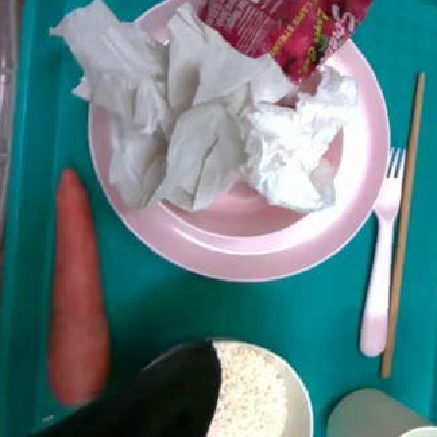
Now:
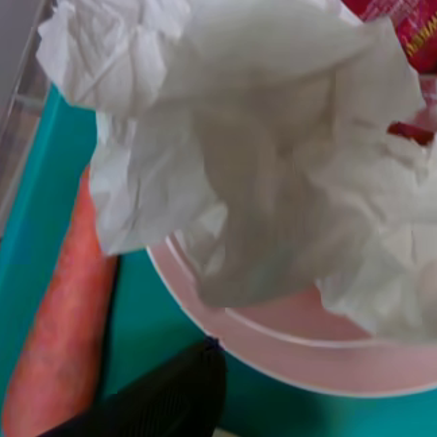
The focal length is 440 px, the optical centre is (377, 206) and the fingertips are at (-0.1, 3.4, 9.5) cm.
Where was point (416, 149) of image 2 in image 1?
[291, 111]
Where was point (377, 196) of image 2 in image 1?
[280, 139]
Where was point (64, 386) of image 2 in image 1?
[95, 337]
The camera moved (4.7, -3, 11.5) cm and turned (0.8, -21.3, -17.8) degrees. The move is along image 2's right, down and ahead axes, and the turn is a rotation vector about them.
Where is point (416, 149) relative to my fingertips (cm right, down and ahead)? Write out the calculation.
In image 1: (291, 111)
Lens distortion: small
Corrected for the turn = (291, 111) rotated by (-0.8, 21.3, 17.8) degrees = (487, 120)
Disparity in x = 487 − 416 = 71 px
Pixels from centre = 487 − 377 = 110 px
Depth = (focal length × move right − pixels from centre × move ahead) ÷ disparity = (440 × 4.7 − 110 × 11.5) ÷ 71 = (2068 − 1265) ÷ 71 = 803 ÷ 71 = 11.3 cm
Right of the camera = (x − centre x) × depth ÷ focal length = (416 − 377) × 11.3 ÷ 440 = 1.0 cm
Down from the camera = (y − centre y) × depth ÷ focal length = (149 − 206) × 11.3 ÷ 440 = -1.5 cm
From the fingertips = (right, down, depth) − fingertips = (1.0, -1.5, 11.3) − (-0.1, 3.4, 9.5) = (1.1, -4.9, 1.8) cm
Would the fingertips close on that exact spot? no
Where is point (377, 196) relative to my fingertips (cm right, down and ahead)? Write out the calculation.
In image 1: (280, 139)
Lens distortion: small
Corrected for the turn = (280, 139) rotated by (-0.8, 21.3, 17.8) degrees = (467, 145)
Disparity in x = 467 − 377 = 90 px
Pixels from centre = 467 − 377 = 90 px
Depth = (focal length × move right − pixels from centre × move ahead) ÷ disparity = (440 × 4.7 − 90 × 11.5) ÷ 90 = (2068 − 1035) ÷ 90 = 1033 ÷ 90 = 11.5 cm
Right of the camera = (x − centre x) × depth ÷ focal length = (377 − 377) × 11.5 ÷ 440 = 0.0 cm
Down from the camera = (y − centre y) × depth ÷ focal length = (196 − 206) × 11.5 ÷ 440 = -0.3 cm
From the fingertips = (right, down, depth) − fingertips = (0.0, -0.3, 11.5) − (-0.1, 3.4, 9.5) = (0.1, -3.7, 2.0) cm
Would the fingertips close on that exact spot? no
